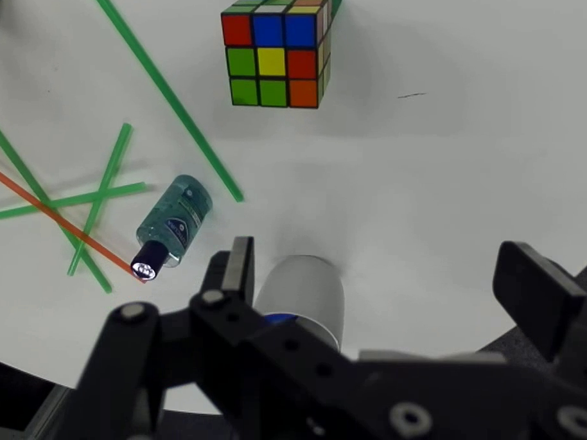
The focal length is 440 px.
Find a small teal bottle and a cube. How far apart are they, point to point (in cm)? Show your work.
Small teal bottle: pixel (174, 218), depth ~ 40.3 cm
Cube: pixel (276, 57), depth ~ 24.5 cm
Offset across the image ~ 13.3 cm
Depth offset = 40.3 - 24.5 = 15.8 cm
Distance = sqrt(offset across the image**2 + depth offset**2) = sqrt(13.3**2 + 15.8**2) = 20.7 cm
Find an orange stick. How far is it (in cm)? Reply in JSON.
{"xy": [34, 200], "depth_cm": 49.1}
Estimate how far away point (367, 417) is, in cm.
7.0
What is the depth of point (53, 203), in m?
0.51
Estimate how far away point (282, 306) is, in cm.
40.4
